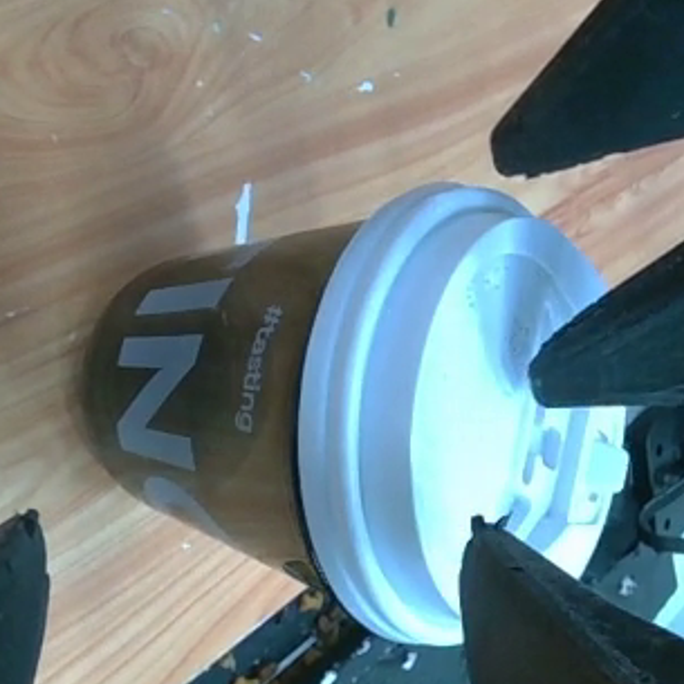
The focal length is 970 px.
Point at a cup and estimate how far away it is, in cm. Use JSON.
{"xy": [312, 416], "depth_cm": 16.1}
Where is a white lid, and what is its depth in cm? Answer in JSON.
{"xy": [431, 449], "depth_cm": 16.4}
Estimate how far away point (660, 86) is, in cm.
19.2
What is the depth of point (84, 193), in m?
0.237
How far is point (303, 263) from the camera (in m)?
0.181
